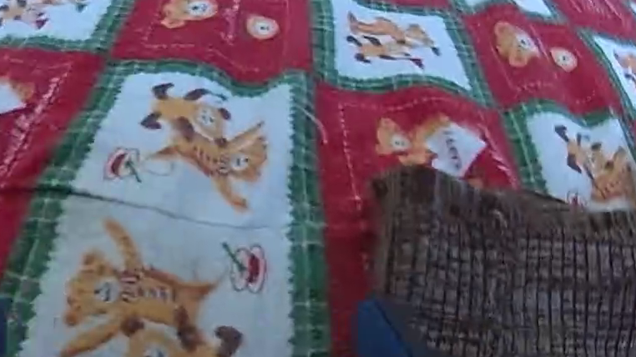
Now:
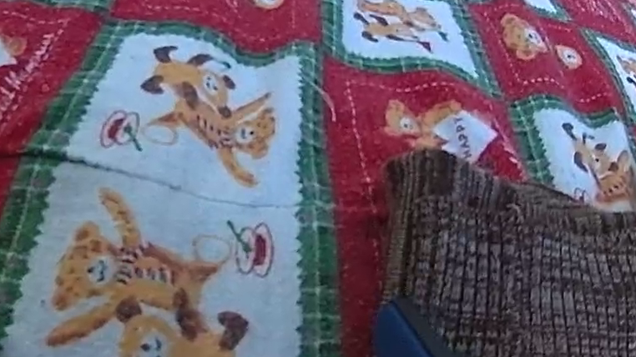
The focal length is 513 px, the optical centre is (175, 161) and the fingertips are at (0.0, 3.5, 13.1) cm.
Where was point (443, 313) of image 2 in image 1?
[425, 313]
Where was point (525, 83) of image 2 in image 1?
[518, 90]
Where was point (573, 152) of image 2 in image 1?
[567, 154]
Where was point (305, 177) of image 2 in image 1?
[296, 199]
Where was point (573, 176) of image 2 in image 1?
[566, 178]
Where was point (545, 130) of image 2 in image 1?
[538, 135]
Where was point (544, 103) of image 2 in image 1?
[537, 108]
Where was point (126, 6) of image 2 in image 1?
[126, 46]
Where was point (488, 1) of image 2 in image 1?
[481, 10]
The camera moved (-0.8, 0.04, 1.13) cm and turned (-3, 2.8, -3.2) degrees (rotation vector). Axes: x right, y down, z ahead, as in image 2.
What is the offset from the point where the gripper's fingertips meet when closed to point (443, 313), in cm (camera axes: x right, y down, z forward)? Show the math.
Match in image 1: (425, 313)
Lens distortion: too large to triangulate
Depth by eye ≈ 10.8 cm
Right of the camera ≈ 6.5 cm
Down from the camera ≈ 3.7 cm
Offset = (right, down, depth) - fingertips = (6.5, 3.7, 10.8) - (0.0, 3.5, 13.1) = (6.5, 0.2, -2.3) cm
Between the fingers? no
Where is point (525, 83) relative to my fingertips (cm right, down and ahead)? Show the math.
Match in image 1: (518, 90)
Lens distortion: too large to triangulate
Depth by eye ≈ 18.2 cm
Right of the camera ≈ 15.1 cm
Down from the camera ≈ -3.4 cm
Offset = (right, down, depth) - fingertips = (15.1, -3.4, 18.2) - (0.0, 3.5, 13.1) = (15.1, -6.9, 5.1) cm
Between the fingers? no
